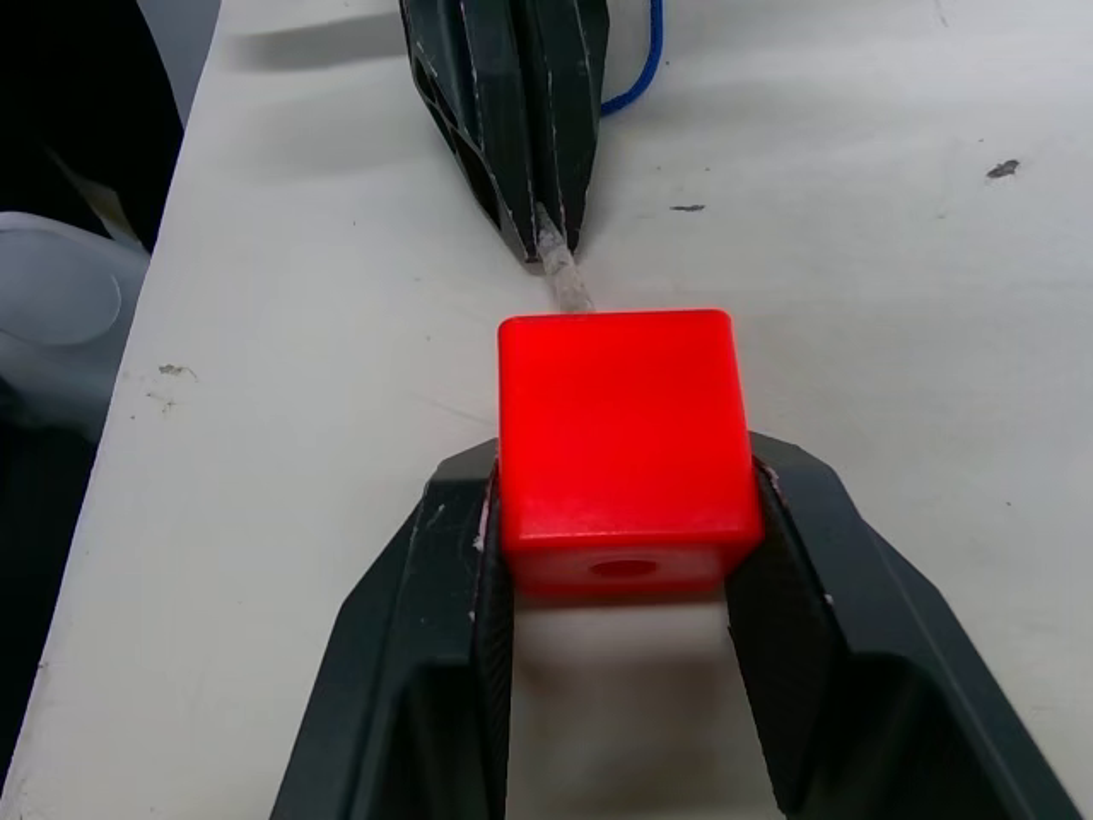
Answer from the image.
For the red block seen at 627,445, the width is 2.8 cm.
